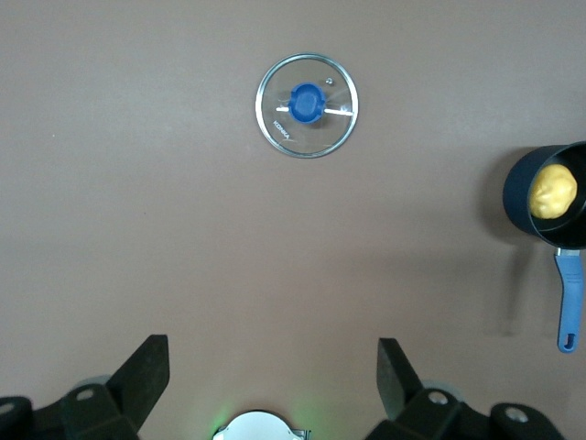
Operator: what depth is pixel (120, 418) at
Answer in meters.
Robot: ~0.087 meters
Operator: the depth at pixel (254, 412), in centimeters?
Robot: ~70.9 centimeters
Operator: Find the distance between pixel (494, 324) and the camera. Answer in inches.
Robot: ~26.2 inches
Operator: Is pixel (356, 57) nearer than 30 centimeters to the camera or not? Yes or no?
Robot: no
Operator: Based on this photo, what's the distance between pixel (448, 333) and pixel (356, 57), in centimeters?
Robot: ~52.7 centimeters
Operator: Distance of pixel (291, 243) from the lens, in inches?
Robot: ~25.5 inches
